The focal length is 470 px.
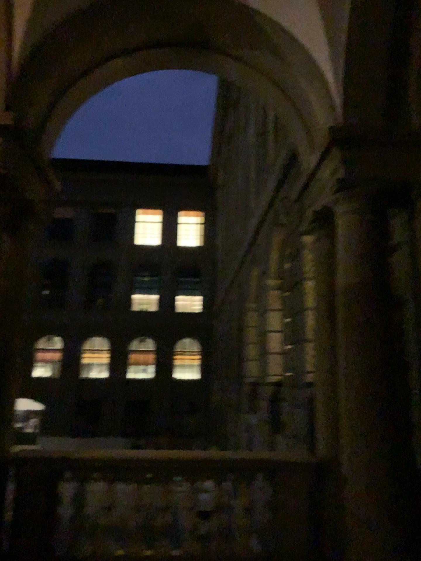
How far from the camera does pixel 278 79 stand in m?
4.48

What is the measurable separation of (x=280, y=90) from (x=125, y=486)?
3871 millimetres

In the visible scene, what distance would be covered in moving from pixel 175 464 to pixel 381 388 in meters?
1.74

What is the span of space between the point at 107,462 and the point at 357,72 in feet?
12.2

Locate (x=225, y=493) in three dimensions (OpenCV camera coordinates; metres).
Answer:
(0.13, 1.81, 3.88)

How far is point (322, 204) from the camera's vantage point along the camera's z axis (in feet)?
12.9

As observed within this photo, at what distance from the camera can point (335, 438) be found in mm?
3766

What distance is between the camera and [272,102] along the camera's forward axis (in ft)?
16.0

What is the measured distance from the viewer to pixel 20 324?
4.17 m

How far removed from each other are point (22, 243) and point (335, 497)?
11.2 feet

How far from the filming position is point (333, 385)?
377cm

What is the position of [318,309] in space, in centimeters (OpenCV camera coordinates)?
(97, 31, 422)

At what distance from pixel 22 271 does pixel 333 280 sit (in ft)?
8.92

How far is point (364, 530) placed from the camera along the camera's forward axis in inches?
122

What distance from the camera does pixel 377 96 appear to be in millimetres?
3787

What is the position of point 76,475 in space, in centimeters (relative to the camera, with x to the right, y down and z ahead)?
(-107, 163, 380)

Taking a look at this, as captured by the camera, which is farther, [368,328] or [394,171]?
[394,171]

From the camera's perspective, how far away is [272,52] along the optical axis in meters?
4.22

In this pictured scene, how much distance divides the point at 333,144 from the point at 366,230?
768mm
